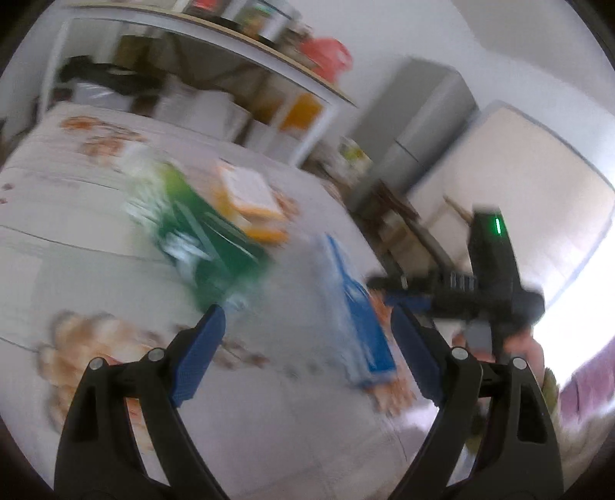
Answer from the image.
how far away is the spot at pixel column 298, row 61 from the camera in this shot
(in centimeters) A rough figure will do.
57 centimeters
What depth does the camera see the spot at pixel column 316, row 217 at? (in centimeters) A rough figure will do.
43 centimeters
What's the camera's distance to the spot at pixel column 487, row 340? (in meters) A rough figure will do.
0.15 meters
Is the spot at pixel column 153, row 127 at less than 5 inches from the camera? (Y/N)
N
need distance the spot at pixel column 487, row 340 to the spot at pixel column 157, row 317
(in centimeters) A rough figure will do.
27 centimeters
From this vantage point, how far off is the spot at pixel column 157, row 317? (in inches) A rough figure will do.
6 inches
